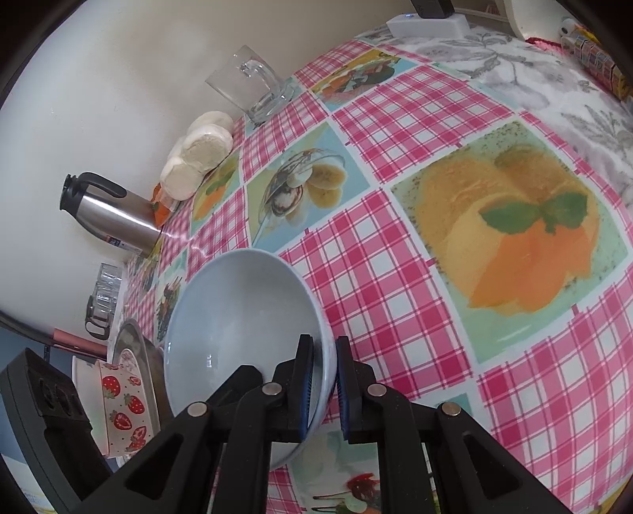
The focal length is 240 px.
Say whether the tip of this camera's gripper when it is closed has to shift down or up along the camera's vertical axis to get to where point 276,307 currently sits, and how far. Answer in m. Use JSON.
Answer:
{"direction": "up", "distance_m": 0.020}

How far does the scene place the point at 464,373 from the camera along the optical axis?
0.302ft

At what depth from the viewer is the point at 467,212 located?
0.112 m

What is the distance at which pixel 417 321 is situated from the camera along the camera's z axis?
11.3 centimetres

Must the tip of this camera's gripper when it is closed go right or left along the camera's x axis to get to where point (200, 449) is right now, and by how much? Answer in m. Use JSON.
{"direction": "left", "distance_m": 0.034}

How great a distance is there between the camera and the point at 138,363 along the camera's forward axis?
0.179 metres

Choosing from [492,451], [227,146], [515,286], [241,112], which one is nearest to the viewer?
[492,451]

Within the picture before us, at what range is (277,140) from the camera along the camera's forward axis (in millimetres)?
247

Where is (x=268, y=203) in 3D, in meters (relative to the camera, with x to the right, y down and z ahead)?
(-0.049, -0.069, 0.213)

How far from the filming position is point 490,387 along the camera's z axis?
3.26 inches

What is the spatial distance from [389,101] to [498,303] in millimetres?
189

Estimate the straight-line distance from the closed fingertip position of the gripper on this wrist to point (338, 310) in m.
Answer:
0.024

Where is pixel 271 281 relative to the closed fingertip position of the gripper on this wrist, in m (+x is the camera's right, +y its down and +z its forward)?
(-0.030, -0.035, 0.009)

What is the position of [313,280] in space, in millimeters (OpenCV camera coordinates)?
(-5, 1, 158)

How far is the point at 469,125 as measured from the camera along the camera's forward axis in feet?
0.395

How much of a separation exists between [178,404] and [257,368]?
0.062 metres

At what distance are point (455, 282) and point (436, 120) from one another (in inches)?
4.91

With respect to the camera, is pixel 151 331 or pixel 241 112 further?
pixel 241 112

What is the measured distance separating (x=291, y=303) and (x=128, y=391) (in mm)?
205

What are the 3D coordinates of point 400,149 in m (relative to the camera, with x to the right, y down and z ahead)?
(0.056, -0.092, 0.149)

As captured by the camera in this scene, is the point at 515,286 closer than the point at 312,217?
Yes

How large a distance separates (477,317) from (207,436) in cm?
11.8

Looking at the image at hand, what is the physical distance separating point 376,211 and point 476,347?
0.321ft

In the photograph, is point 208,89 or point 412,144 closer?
point 412,144

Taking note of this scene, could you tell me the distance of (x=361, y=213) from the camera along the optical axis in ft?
0.496

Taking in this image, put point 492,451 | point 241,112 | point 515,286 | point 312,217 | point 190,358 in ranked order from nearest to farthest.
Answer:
1. point 492,451
2. point 515,286
3. point 190,358
4. point 312,217
5. point 241,112

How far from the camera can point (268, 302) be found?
0.143 metres
